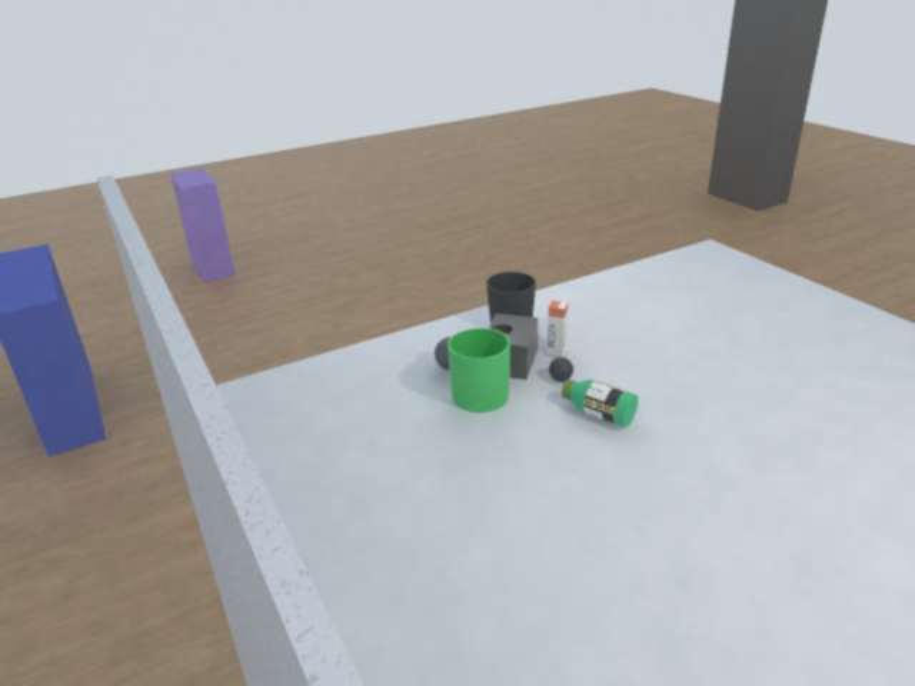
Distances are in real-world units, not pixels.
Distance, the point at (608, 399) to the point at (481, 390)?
18 cm
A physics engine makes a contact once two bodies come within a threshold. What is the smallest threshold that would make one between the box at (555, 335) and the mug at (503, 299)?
6 cm
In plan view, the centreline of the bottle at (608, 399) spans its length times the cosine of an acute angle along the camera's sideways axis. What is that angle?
36°
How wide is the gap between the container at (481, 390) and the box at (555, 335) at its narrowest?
12 cm
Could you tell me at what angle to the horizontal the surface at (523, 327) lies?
1°
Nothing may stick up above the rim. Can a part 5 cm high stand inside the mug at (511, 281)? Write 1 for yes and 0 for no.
1
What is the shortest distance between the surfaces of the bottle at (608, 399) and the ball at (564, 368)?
3 cm
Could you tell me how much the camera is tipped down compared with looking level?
30°
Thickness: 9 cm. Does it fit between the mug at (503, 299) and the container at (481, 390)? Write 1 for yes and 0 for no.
1
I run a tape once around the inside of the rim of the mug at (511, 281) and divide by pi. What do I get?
8 cm
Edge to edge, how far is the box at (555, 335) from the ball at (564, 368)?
5 cm
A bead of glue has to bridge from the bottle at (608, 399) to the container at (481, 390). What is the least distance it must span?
8 cm
